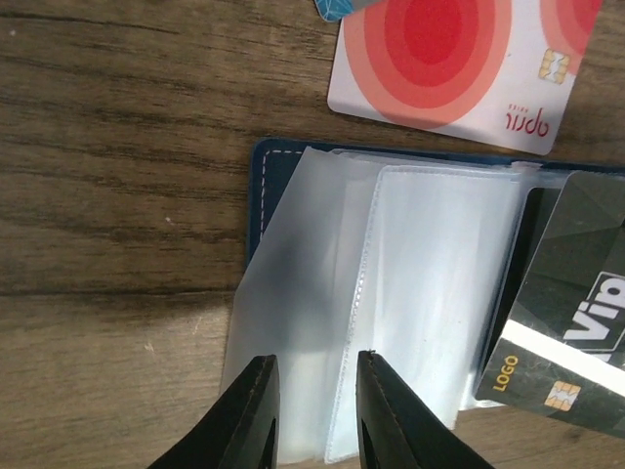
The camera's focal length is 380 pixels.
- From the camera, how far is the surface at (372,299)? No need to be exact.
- 0.10 m
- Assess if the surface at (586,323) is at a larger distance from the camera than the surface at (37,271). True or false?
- True
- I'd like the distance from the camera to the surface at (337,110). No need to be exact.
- 0.10 m
